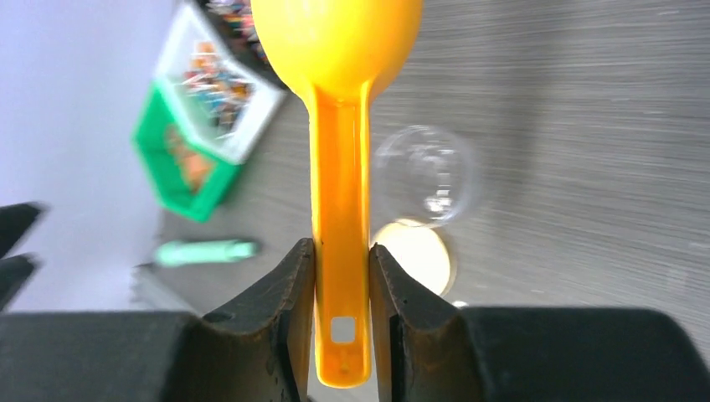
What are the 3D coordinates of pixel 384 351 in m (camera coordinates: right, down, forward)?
(0.008, 0.033, 0.082)

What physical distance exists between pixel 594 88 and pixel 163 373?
31.6cm

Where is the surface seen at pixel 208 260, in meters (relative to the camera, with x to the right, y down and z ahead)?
(-0.212, 0.081, 0.538)

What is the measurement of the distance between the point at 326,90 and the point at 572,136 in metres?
0.23

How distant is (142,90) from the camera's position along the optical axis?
0.69m

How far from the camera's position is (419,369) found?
0.175 feet

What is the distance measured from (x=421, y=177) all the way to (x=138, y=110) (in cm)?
60.7

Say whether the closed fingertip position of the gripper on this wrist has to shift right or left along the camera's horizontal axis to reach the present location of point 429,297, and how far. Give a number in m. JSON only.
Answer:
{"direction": "right", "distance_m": 0.022}

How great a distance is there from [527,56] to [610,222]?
142 mm

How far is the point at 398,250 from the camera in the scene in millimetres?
356

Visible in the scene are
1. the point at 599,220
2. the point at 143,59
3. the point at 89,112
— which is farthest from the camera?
the point at 143,59

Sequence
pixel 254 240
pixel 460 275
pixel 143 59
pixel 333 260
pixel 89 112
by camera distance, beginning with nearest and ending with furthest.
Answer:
pixel 333 260
pixel 460 275
pixel 254 240
pixel 89 112
pixel 143 59

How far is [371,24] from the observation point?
109 millimetres

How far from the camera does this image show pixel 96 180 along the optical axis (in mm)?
662

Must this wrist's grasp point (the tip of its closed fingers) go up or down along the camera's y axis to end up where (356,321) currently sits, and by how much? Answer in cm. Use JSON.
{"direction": "down", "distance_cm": 2.6}

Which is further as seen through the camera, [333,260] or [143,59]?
[143,59]

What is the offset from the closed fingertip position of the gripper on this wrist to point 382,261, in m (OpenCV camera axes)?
(0.013, 0.000, -0.035)

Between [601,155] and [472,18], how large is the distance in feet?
0.51

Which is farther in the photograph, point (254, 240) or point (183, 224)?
point (183, 224)

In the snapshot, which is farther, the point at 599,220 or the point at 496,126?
the point at 496,126

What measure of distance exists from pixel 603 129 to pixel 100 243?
0.81 m

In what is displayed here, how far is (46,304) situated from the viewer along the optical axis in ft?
2.12

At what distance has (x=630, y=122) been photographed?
249 millimetres

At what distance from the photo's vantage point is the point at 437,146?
33.7cm

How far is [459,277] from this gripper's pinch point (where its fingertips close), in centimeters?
21.1

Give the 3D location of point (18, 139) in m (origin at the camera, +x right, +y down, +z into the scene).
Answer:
(-0.522, -0.104, 0.562)

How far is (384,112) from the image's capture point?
1.218ft
